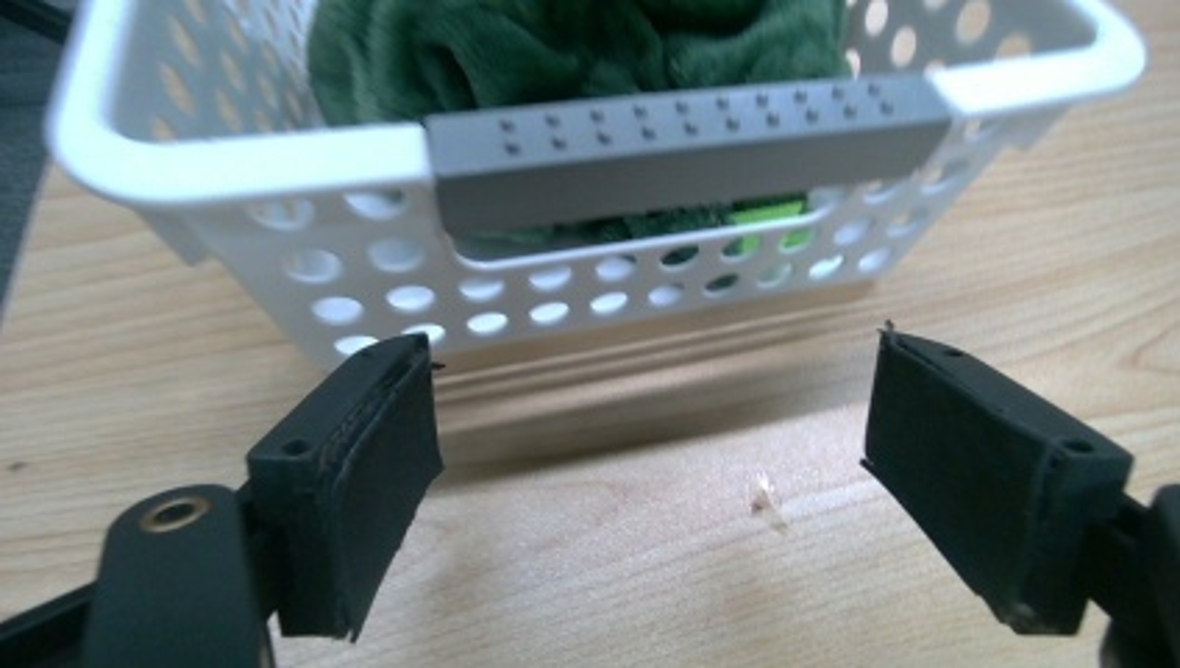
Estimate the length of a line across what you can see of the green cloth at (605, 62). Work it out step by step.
Physical size ≈ 13.8 cm
Opposite edges: (310, 62), (844, 62)
Size in pixels = 844 − 310 = 534 px
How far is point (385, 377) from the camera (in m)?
0.08
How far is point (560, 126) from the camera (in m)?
0.09
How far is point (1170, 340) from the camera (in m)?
0.17
